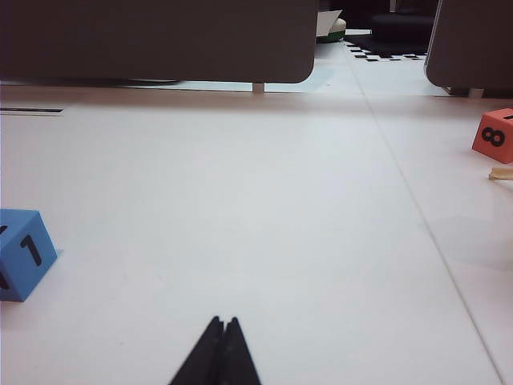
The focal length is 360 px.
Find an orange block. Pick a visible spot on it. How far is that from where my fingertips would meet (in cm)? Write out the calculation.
Where the fingertips would meet: at (227, 333), depth ≈ 9.6 cm
Orange block: at (493, 135), depth ≈ 47.2 cm
Ahead = object depth - fingertip depth = 47.2 - 9.6 = 37.6 cm
Right of the fingertips ≈ 30.8 cm
Down from the fingertips ≈ -11.0 cm
Straight-line distance = √(ahead² + right² + down²) = √(37.6² + 30.8² + (-11.0)²) = 49.8 cm
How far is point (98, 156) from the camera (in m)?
0.48
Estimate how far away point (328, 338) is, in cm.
25.1
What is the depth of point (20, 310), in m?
0.27
